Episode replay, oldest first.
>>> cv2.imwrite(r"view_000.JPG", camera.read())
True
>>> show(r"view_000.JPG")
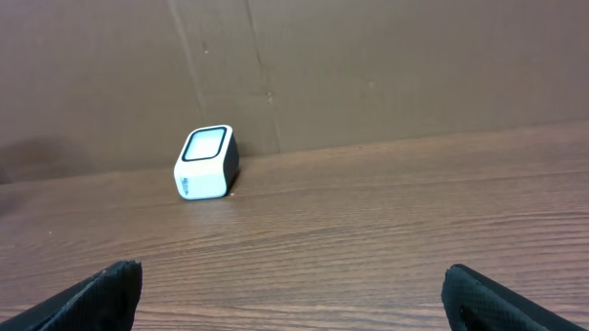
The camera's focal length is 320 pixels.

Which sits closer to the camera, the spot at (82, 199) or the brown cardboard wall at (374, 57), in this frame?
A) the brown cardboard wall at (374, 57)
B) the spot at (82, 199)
A) the brown cardboard wall at (374, 57)
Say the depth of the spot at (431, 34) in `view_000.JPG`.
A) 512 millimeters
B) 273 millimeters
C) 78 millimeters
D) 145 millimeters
A) 512 millimeters
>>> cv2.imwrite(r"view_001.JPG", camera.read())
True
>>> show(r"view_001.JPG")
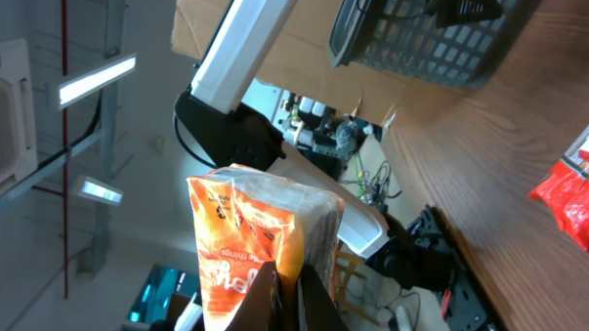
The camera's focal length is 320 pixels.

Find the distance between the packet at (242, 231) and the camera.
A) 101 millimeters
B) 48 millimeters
A) 101 millimeters
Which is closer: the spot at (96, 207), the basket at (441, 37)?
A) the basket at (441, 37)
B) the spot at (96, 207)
A) the basket at (441, 37)
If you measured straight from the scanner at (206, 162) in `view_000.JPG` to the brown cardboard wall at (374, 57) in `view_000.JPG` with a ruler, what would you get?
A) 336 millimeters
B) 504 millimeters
A) 336 millimeters
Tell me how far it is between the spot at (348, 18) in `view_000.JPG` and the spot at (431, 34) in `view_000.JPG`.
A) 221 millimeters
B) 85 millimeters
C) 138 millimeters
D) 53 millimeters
C) 138 millimeters
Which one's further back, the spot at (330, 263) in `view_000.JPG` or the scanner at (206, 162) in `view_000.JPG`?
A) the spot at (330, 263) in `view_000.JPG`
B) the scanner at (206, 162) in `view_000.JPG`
B) the scanner at (206, 162) in `view_000.JPG`
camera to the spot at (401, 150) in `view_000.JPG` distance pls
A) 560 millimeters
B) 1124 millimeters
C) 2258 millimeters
A) 560 millimeters
